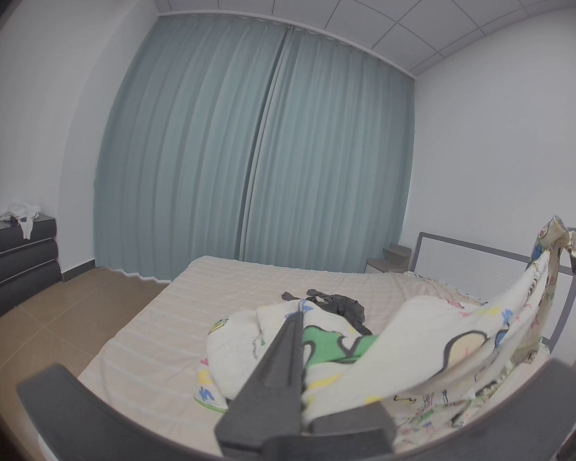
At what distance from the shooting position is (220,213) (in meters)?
1.494

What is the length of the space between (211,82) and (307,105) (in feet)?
3.045

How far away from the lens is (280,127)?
1.449 metres

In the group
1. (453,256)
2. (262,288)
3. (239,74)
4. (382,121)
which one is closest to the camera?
(262,288)

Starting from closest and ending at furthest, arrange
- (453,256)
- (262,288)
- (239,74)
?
1. (262,288)
2. (453,256)
3. (239,74)

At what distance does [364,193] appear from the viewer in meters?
1.683

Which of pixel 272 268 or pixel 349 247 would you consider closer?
pixel 272 268

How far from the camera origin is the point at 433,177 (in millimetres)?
1409

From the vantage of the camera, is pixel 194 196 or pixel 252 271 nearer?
pixel 252 271

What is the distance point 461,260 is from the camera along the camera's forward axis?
103.7 cm

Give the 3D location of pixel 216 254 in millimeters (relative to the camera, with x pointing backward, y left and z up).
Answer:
(-1548, 637, -212)

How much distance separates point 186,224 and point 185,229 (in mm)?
43

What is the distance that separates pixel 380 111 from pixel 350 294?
1878 mm

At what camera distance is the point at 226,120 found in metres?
1.358

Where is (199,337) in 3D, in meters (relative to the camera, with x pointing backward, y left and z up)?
(-0.540, 0.310, -0.369)

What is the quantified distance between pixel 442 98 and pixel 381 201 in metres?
1.377

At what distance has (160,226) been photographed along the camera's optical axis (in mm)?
1435

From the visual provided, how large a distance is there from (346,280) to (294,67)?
6.595 feet

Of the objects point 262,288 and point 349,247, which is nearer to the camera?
point 262,288

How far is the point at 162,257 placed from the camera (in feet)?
4.876

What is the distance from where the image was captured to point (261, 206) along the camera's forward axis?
5.064 ft

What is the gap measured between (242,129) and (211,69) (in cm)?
72.7

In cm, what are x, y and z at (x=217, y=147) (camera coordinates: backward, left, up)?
(-139.0, 60.8, 69.5)
